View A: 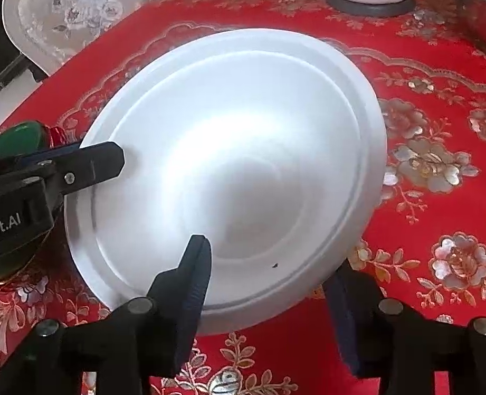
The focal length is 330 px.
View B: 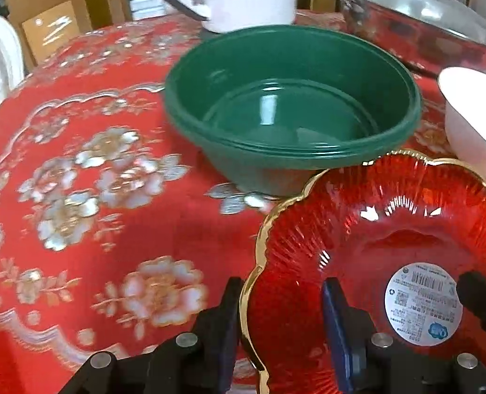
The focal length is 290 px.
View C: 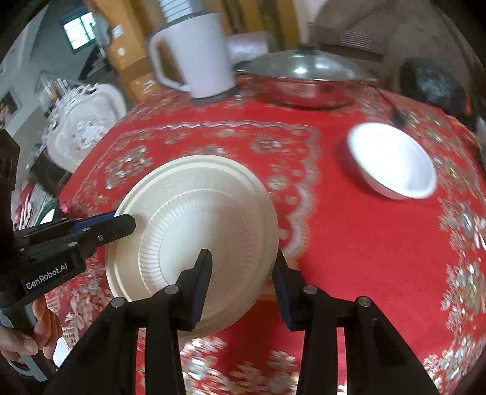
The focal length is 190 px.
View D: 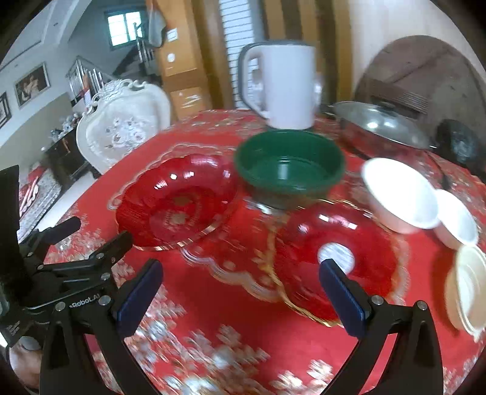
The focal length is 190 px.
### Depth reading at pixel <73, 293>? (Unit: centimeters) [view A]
24.1 centimetres

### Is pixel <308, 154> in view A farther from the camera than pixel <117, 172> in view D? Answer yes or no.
no

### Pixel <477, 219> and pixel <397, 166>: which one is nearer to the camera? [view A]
pixel <477, 219>

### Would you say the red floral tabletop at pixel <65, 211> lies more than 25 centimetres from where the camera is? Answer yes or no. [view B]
no

